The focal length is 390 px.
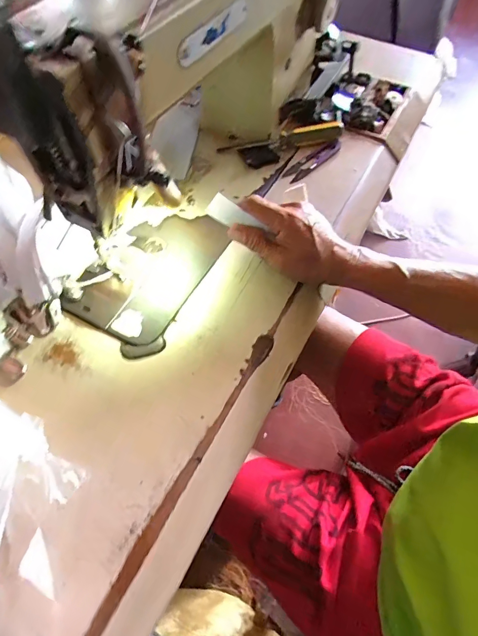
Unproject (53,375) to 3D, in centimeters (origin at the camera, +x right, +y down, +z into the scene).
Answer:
(-17.2, 5.3, 35.7)

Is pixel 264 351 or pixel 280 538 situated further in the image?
pixel 280 538

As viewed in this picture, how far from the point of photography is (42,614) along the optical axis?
0.268m

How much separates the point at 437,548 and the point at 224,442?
0.691 feet

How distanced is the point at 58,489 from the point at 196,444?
0.111m

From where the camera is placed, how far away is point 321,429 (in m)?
1.100

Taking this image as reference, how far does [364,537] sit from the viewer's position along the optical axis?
1.471 feet

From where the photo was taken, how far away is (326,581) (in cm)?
41.0

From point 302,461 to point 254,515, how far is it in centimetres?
65.2

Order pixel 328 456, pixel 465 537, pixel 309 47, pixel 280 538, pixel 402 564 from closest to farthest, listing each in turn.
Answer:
pixel 465 537 < pixel 402 564 < pixel 280 538 < pixel 309 47 < pixel 328 456

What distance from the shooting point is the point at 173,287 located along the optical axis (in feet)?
1.356

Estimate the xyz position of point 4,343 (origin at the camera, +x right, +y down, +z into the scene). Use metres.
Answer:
(-0.223, 0.024, 0.368)

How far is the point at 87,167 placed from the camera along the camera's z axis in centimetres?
28.8

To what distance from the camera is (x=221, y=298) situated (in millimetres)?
405

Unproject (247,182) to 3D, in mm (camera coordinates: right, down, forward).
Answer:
(11, -178, 504)

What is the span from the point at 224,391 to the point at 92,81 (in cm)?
25.7

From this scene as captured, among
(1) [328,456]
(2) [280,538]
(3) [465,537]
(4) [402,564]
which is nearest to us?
(3) [465,537]

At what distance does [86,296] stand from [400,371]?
40.8 cm

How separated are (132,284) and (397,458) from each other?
1.272 ft

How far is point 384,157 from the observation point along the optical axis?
21.32 inches

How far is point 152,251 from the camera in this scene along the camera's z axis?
1.443 ft

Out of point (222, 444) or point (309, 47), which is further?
point (309, 47)

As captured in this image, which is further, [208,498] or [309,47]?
[309,47]
